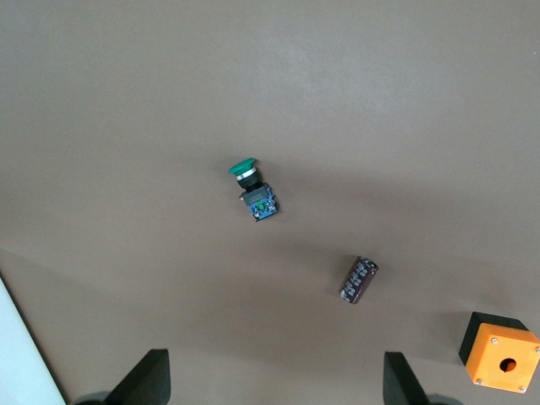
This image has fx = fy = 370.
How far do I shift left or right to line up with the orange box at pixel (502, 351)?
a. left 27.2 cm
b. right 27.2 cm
b.
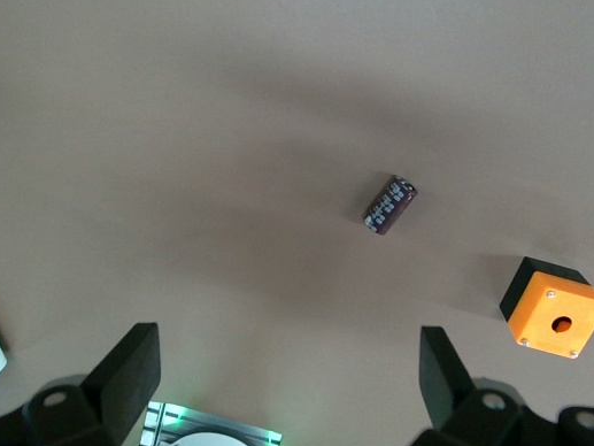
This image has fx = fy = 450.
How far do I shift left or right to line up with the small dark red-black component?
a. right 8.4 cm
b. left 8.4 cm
a.
